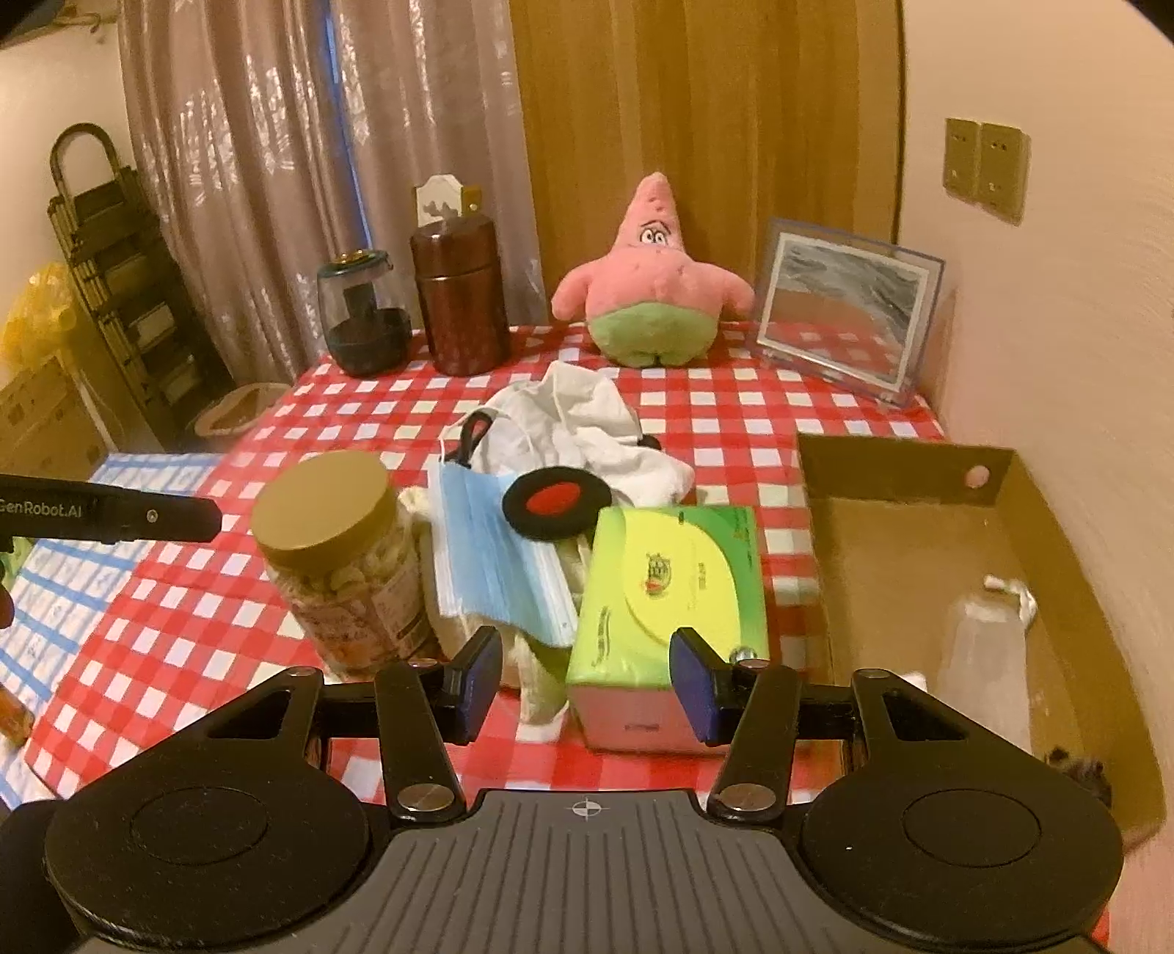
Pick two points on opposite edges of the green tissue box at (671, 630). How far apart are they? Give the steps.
Real span ~ 9.4 cm
Edges: (578, 630), (766, 630)
Span in pixels = 766 - 578 = 188 px
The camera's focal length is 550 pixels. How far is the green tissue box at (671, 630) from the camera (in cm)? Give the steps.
Depth = focal length * real span / span in pixels = 550 * 9.4 / 188 = 27.5 cm
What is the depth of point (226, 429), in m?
1.759
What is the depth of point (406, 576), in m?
0.321
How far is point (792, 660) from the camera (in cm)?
32.9
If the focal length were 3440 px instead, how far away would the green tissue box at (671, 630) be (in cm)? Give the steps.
Depth = focal length * real span / span in pixels = 3440 * 9.4 / 188 = 172.0 cm
